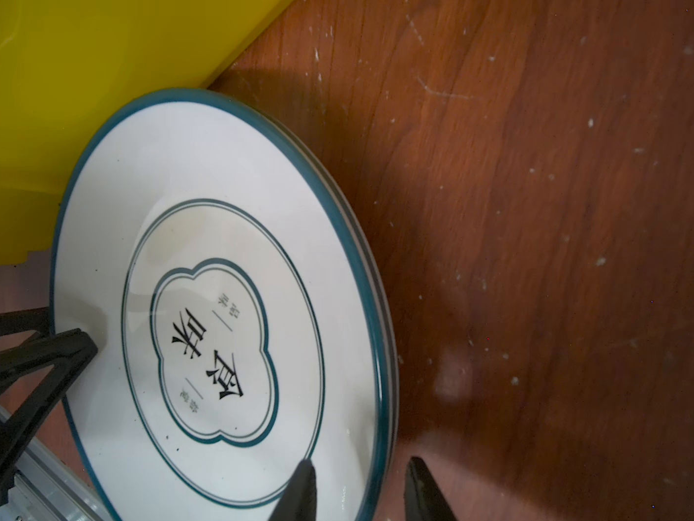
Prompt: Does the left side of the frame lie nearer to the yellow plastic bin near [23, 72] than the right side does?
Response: yes

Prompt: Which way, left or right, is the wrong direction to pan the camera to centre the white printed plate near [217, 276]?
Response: right

